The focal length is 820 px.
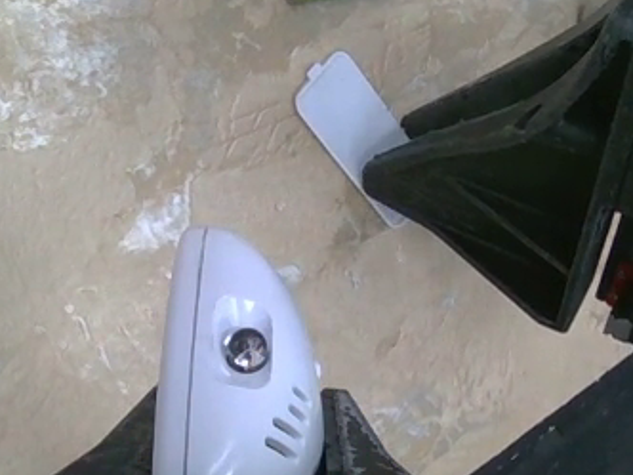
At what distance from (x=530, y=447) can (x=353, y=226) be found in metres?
0.13

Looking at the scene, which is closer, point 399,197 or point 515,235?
point 515,235

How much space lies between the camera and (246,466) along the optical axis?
9.2 cm

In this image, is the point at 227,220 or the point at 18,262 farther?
the point at 227,220

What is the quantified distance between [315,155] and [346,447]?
167 millimetres

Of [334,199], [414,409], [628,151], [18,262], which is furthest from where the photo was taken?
[414,409]

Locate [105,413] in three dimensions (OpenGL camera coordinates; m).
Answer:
(-0.061, -0.051, -0.233)

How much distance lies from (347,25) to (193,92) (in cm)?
6.1

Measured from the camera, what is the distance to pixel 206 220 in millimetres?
247

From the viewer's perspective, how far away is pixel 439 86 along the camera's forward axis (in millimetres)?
294

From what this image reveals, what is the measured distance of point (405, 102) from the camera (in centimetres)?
28.6

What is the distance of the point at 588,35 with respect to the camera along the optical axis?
227 mm

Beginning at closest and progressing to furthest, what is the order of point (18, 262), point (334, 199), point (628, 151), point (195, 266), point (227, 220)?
1. point (195, 266)
2. point (628, 151)
3. point (18, 262)
4. point (227, 220)
5. point (334, 199)

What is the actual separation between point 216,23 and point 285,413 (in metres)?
0.17

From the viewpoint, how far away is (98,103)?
22.6cm

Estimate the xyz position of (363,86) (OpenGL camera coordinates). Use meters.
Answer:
(0.015, 0.050, -0.275)

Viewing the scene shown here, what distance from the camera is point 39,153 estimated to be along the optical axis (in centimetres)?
21.8

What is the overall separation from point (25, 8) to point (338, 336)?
0.14 m

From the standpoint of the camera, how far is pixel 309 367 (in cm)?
10.6

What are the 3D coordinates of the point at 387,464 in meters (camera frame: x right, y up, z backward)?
(0.009, -0.029, -0.104)

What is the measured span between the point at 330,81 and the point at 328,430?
0.17 metres

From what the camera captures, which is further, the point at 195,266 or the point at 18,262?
the point at 18,262

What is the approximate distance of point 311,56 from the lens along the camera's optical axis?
263 millimetres
